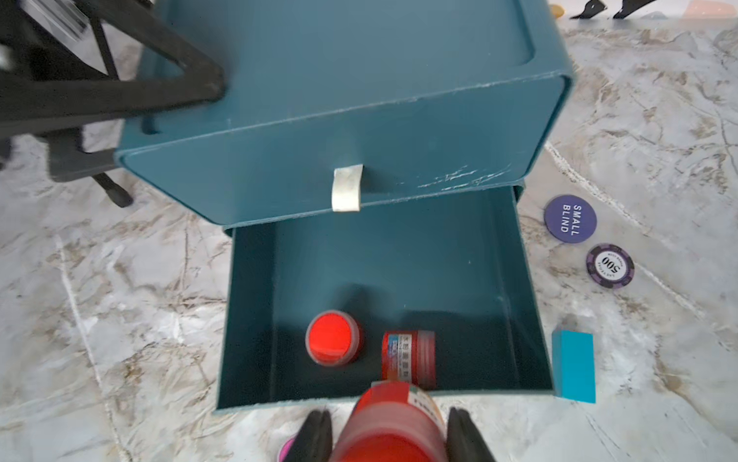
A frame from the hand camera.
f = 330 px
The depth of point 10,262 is eighteen inches.
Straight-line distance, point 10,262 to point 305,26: twenty-one inches.
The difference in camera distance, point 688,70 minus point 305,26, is eight inches.
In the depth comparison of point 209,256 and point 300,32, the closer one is point 300,32.
